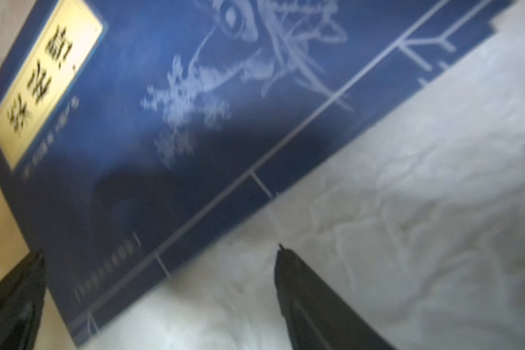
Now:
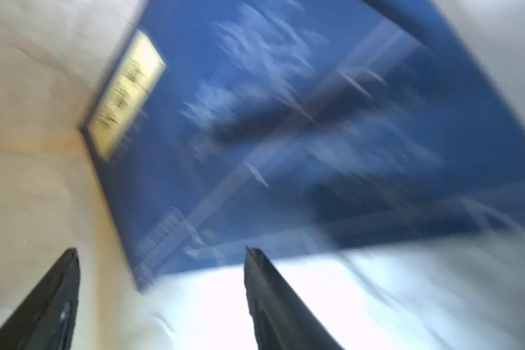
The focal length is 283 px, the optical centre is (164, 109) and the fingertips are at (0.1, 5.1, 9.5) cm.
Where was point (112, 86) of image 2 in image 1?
[24, 67]
